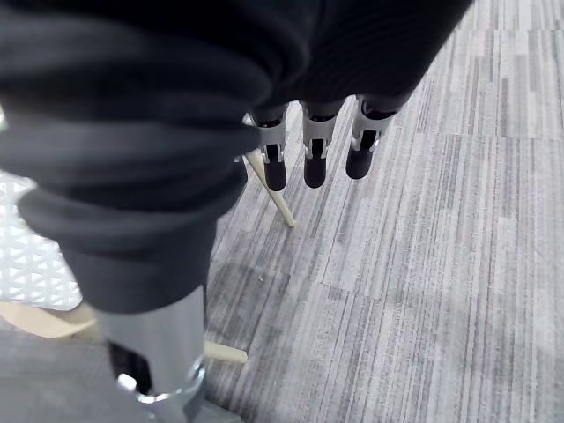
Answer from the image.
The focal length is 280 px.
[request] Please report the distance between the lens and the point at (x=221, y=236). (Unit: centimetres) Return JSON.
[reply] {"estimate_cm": 71.0}
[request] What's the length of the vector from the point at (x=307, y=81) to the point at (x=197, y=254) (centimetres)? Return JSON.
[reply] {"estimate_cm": 5.7}
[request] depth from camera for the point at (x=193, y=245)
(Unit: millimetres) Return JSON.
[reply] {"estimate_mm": 63}
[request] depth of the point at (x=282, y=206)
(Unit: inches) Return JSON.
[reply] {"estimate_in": 23.3}
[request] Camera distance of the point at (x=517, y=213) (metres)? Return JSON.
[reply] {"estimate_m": 0.528}
